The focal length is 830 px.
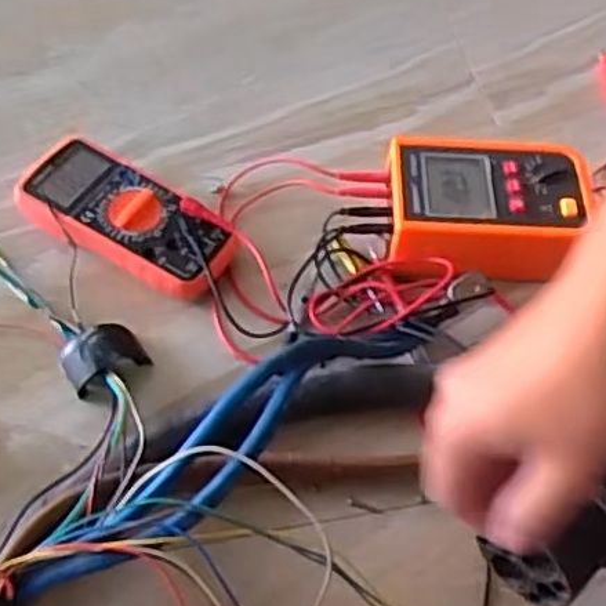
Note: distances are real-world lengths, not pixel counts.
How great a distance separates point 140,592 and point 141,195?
0.999ft

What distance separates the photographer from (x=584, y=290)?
0.324m

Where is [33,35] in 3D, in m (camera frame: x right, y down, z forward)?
(-0.270, -0.268, 0.838)

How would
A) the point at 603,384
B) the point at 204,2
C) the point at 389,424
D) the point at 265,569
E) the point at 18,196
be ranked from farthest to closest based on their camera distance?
the point at 204,2
the point at 18,196
the point at 389,424
the point at 265,569
the point at 603,384

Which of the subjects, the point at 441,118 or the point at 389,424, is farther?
the point at 441,118

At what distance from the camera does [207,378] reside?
621mm

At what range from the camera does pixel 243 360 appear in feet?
2.070

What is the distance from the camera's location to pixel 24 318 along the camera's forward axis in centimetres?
64.3

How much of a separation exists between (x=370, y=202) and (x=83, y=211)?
0.231 metres

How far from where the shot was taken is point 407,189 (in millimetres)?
658

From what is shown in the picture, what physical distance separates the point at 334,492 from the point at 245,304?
0.174 metres

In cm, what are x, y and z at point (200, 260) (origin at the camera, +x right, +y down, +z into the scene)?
(-7.9, -3.3, 64.3)

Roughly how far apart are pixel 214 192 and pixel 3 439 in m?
0.272

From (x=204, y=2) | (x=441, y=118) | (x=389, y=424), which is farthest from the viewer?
(x=204, y=2)

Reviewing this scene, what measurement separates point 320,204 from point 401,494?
26.5cm

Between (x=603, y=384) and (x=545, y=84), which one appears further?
(x=545, y=84)

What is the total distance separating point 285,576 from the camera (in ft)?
1.743

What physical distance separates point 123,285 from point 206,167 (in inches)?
5.71

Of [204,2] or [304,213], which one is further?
[204,2]

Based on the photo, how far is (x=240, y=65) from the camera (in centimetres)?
83.5

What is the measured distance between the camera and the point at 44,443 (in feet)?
1.931

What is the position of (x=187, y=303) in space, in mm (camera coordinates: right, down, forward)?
(-92, 0, 658)

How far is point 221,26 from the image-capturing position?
0.866 m
